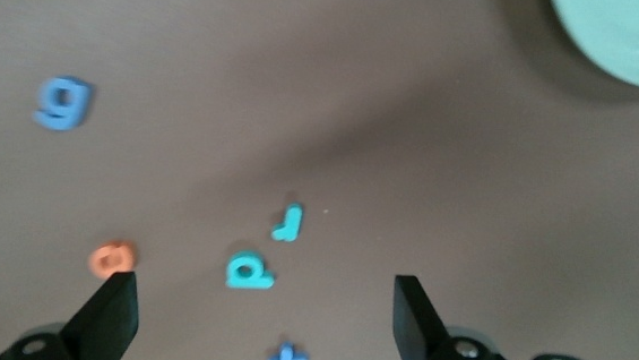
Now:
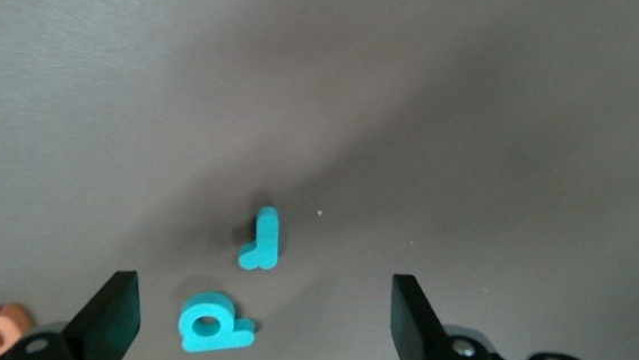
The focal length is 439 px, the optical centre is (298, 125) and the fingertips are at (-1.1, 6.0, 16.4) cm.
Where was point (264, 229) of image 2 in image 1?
[290, 217]
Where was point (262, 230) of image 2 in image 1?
[289, 217]
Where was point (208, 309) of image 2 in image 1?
[247, 261]
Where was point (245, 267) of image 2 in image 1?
[275, 238]
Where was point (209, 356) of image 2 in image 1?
[241, 292]
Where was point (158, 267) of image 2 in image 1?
[216, 227]
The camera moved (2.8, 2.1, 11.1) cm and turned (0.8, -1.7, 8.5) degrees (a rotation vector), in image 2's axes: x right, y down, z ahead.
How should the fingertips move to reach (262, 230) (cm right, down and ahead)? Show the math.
Match in image 1: (289, 217)
Lens distortion: small
Corrected for the turn = (289, 217) rotated by (-0.8, 1.7, -8.5) degrees = (316, 223)
Shift in x = 316 - 262 = 54 px
Pixels from centre = 316 - 298 = 18 px
Depth = (focal length * move right - pixels from centre * move ahead) / shift = (439 * 2.8 - 18 * 11.1) / 54 = (1229.2 - 199.8) / 54 = 1029.4 / 54 = 19.1 cm
Right of the camera = (x - centre x) * depth / focal length = (262 - 298) * 19.1 / 439 = -1.6 cm
Down from the camera = (y - centre y) * depth / focal length = (230 - 125) * 19.1 / 439 = 4.6 cm
From the fingertips = (right, down, depth) - fingertips = (-1.6, 4.6, 19.1) - (-1.1, 6.0, 16.4) = (-0.5, -1.4, 2.7) cm
Between the fingers? no
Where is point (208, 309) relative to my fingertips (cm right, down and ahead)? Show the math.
Match in image 1: (247, 261)
Lens distortion: small
Corrected for the turn = (247, 261) rotated by (-0.8, 1.7, -8.5) degrees = (281, 273)
Shift in x = 281 - 208 = 73 px
Pixels from centre = 281 - 298 = -17 px
Depth = (focal length * move right - pixels from centre * move ahead) / shift = (439 * 2.8 - (-17) * 11.1) / 73 = (1229.2 - (-188.7)) / 73 = 1417.9 / 73 = 19.4 cm
Right of the camera = (x - centre x) * depth / focal length = (208 - 298) * 19.4 / 439 = -4.0 cm
Down from the camera = (y - centre y) * depth / focal length = (309 - 125) * 19.4 / 439 = 8.1 cm
From the fingertips = (right, down, depth) - fingertips = (-4.0, 8.1, 19.4) - (-1.1, 6.0, 16.4) = (-2.9, 2.1, 3.0) cm
Between the fingers? no
